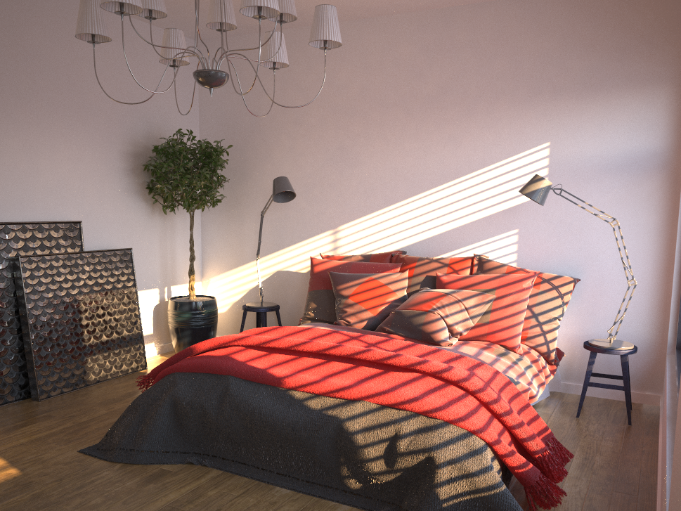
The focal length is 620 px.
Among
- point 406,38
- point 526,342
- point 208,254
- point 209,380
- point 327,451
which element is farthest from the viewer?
point 208,254

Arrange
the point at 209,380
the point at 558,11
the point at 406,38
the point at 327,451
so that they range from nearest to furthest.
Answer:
the point at 327,451 → the point at 209,380 → the point at 558,11 → the point at 406,38

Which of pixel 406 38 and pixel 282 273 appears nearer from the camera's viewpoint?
pixel 406 38

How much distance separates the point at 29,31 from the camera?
450 cm

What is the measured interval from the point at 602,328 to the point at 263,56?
119 inches

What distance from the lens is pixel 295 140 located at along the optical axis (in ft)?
18.5

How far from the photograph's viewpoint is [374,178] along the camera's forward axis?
17.4 ft

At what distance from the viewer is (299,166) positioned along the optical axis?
5.63 meters

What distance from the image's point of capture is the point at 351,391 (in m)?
2.99

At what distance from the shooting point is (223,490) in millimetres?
2965

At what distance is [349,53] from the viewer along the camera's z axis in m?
5.33

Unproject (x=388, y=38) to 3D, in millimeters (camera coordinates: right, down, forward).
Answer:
(393, -1754, 5157)

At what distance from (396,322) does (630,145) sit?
206 centimetres

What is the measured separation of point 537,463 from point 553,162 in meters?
2.46

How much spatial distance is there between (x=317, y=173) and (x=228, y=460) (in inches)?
117

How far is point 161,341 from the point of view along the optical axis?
18.9 feet

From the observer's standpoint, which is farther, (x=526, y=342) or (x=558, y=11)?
(x=558, y=11)

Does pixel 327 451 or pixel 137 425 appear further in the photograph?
pixel 137 425

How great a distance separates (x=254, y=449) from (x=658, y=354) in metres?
2.97

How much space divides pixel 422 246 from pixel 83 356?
9.10 feet

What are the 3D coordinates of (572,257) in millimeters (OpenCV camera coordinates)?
(1713, 17, 4593)

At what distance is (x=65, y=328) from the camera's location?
14.9ft

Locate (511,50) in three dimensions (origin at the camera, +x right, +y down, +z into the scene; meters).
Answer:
(1.27, -1.51, 4.71)
